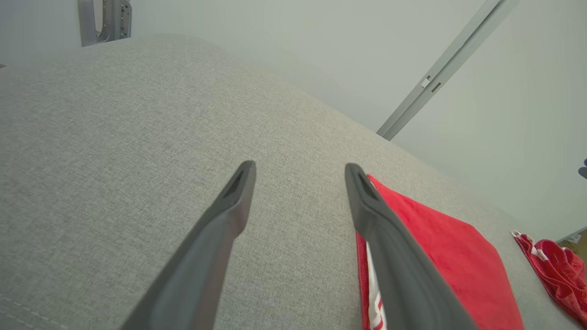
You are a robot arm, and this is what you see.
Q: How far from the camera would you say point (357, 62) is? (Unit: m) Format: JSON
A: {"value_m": 0.648}
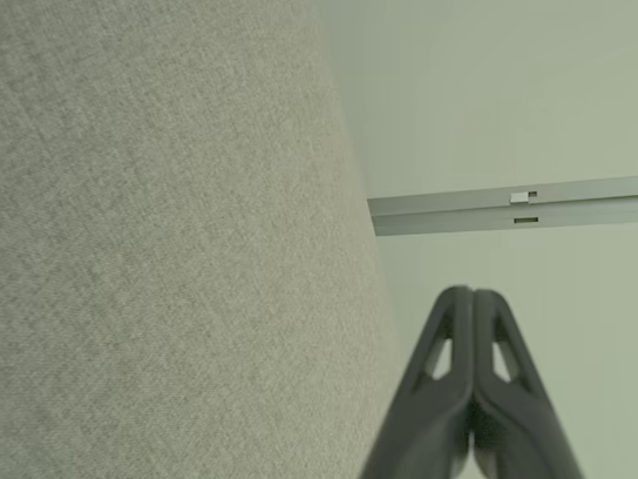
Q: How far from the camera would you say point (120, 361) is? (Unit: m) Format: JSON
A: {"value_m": 0.190}
